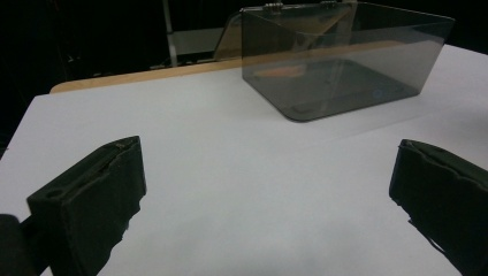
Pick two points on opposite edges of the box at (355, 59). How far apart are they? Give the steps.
Real size: about 25.5 cm
Edges: (243, 66), (438, 54)
Size in pixels = sqrt((438 - 243)^2 + (66 - 54)^2) = 195 px
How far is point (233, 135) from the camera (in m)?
0.272
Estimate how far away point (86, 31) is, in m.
1.471
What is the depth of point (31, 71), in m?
0.997
